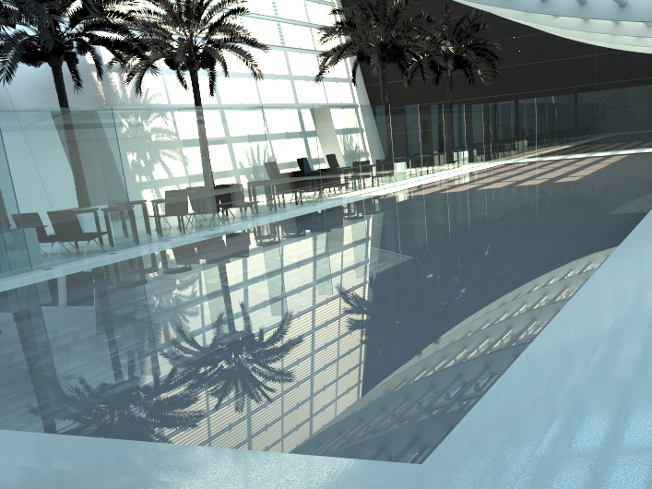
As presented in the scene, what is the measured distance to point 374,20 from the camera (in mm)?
30947

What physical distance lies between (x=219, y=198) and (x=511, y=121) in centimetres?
2361

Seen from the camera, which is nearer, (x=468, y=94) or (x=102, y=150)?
(x=102, y=150)

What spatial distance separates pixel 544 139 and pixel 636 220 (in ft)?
88.4

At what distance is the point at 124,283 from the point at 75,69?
13.1 meters

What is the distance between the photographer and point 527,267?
32.4 feet

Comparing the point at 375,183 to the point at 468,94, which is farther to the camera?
the point at 468,94

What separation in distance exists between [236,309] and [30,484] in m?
4.87

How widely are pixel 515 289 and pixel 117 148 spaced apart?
10.4m

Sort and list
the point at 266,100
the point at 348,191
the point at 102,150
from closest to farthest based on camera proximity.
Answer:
1. the point at 102,150
2. the point at 348,191
3. the point at 266,100

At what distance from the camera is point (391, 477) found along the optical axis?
3922mm

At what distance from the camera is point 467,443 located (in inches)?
169

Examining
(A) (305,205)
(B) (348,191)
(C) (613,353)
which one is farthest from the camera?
(B) (348,191)

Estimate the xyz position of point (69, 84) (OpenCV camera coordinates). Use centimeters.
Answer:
(-745, -450, 2533)

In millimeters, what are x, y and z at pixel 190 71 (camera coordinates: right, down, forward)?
(-4133, -5131, 26635)

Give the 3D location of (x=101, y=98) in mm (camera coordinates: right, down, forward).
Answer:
(-6809, -4296, 26377)

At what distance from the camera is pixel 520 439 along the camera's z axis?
4.22m

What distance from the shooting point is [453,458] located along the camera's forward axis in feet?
13.4

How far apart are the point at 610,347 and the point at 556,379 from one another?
79 centimetres

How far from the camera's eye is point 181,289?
10.9 m

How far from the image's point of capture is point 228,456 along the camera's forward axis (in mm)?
4479

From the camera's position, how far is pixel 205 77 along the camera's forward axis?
3163 centimetres

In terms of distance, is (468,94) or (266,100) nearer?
(266,100)
